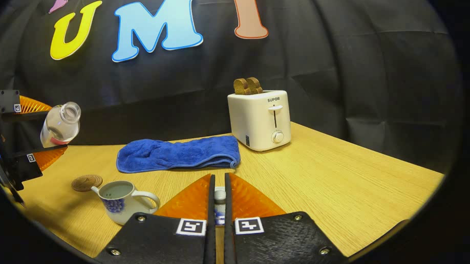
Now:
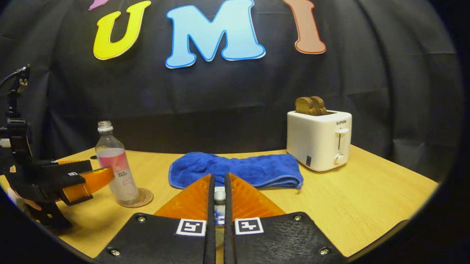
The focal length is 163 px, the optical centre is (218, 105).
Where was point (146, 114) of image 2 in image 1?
[98, 108]
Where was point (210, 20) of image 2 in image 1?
[153, 14]
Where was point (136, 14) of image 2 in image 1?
[88, 14]
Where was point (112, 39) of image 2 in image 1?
[66, 39]
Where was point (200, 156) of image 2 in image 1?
[145, 142]
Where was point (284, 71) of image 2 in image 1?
[223, 57]
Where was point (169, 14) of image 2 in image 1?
[117, 11]
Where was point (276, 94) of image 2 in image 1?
[216, 79]
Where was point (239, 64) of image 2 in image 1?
[179, 52]
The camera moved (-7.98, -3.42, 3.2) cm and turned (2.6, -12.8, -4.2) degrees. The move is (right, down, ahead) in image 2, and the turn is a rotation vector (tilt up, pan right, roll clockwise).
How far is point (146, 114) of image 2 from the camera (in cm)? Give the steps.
Same point in image 1: (98, 108)
Lens distortion: too large to triangulate
Depth ≈ 63.1 cm
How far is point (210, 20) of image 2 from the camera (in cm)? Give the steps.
Same point in image 1: (153, 14)
Lens distortion: too large to triangulate
Depth ≈ 58.3 cm
